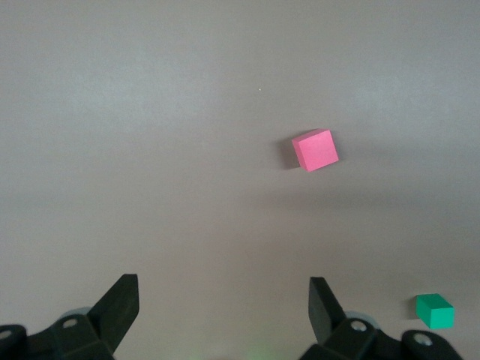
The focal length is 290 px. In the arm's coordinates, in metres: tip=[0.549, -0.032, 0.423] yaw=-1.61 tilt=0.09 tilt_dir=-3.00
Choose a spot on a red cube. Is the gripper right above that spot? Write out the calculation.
Red cube: pixel (315, 150)
Where the gripper would land: (233, 177)
Offset right in the picture ≈ 0.147 m
Offset up in the picture ≈ 0.055 m
Picture right, in the arm's axes = (cos(yaw), sin(yaw)) = (cos(-1.61), sin(-1.61)) = (-0.039, -0.999)
Picture up, in the arm's axes = (-sin(yaw), cos(yaw)) = (0.999, -0.039)
Move = offset right × picture right + offset up × picture up = 0.147 × (-0.039, -0.999) + 0.055 × (0.999, -0.039) = (0.049, -0.149) m
Target = tip + move = (0.549, -0.032) + (0.049, -0.149) = (0.598, -0.181) m
Length of the move = √(0.049² + (-0.149)²) = 0.157 m
Lined up (within 0.02 m)? 0.157 ≥ 0.02, so no
